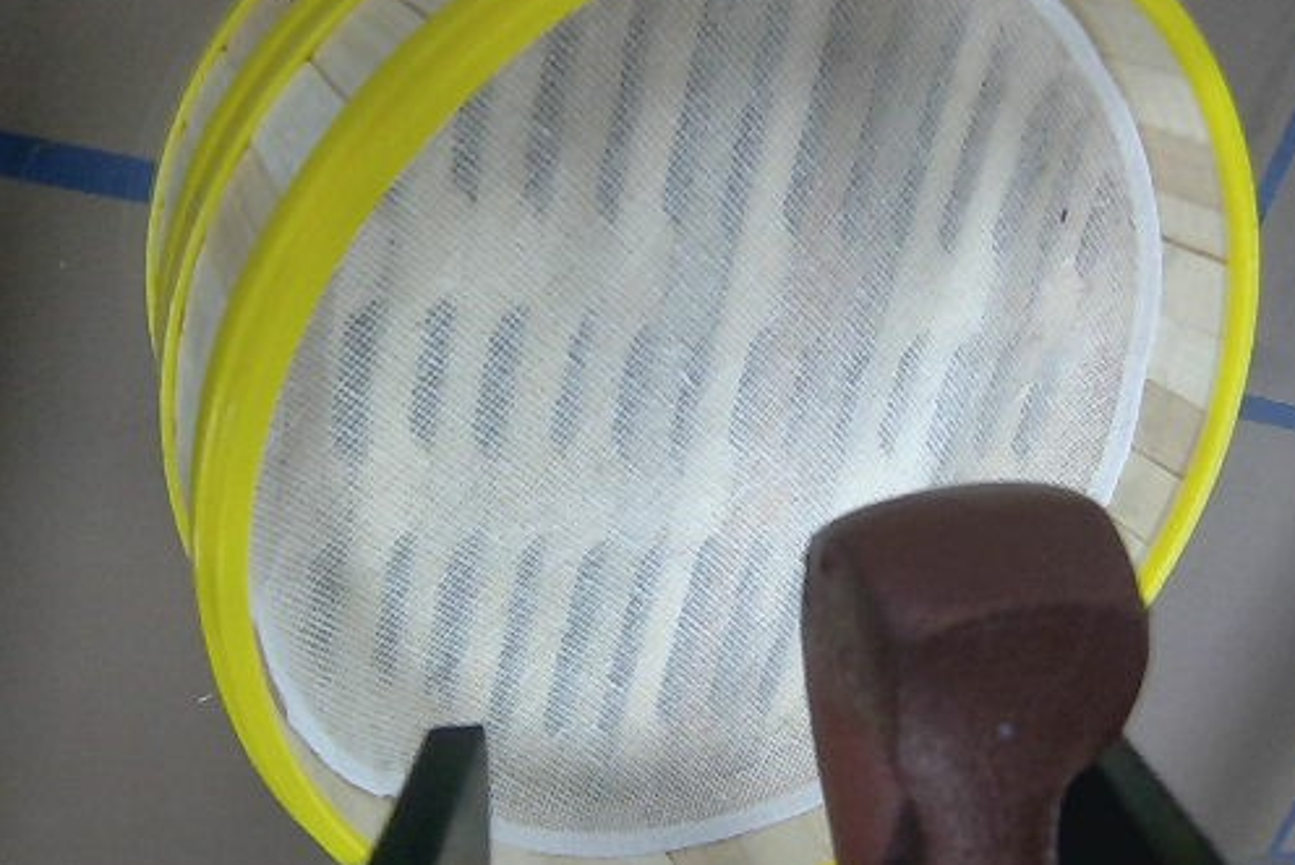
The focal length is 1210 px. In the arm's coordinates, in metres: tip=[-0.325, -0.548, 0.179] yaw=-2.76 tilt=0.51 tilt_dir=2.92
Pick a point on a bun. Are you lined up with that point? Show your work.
Bun: at (980, 730)
Spot straight below the gripper: (532, 464)
Offset right in the picture ~ 0.012 m
Offset up in the picture ~ 0.022 m, ignoring height (the point only appears below the landing spot because of the viewpoint)
Picture right, in the arm's axes = (cos(yaw), sin(yaw)) = (cos(-2.76), sin(-2.76)) = (-0.928, -0.372)
Picture up, in the arm's axes = (-sin(yaw), cos(yaw)) = (0.372, -0.928)
Move = offset right * picture right + offset up * picture up = 0.012 * (-0.928, -0.372) + 0.022 * (0.372, -0.928) = (-0.003, -0.025) m
New position = tip + move = (-0.325, -0.548) + (-0.003, -0.025) = (-0.328, -0.573) m
Distance to move = sqrt((-0.003)**2 + (-0.025)**2) = 0.025 m
Lined up (within 0.02 m)? 0.025 >= 0.02, so no
